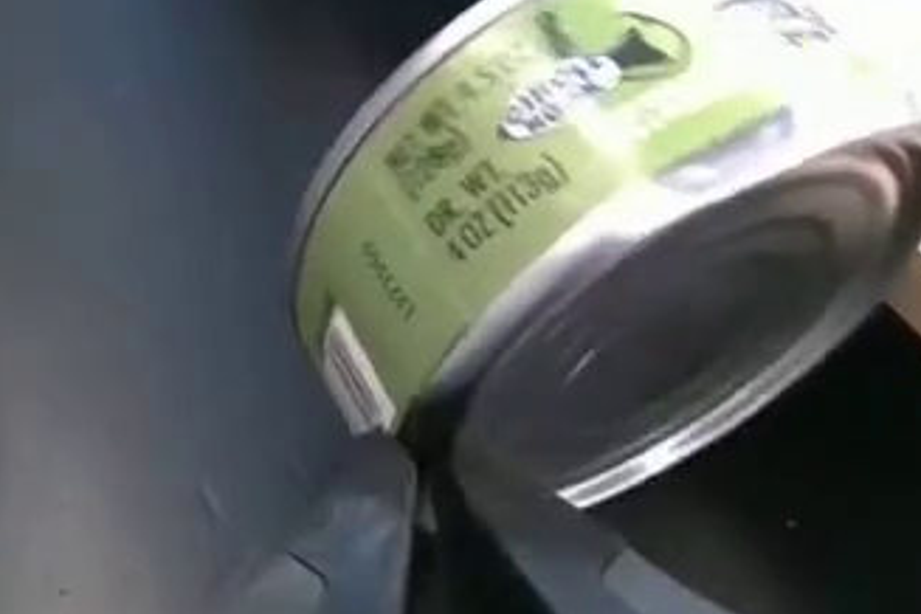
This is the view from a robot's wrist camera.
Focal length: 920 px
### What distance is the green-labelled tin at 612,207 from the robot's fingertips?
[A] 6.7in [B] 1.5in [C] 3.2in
[B] 1.5in

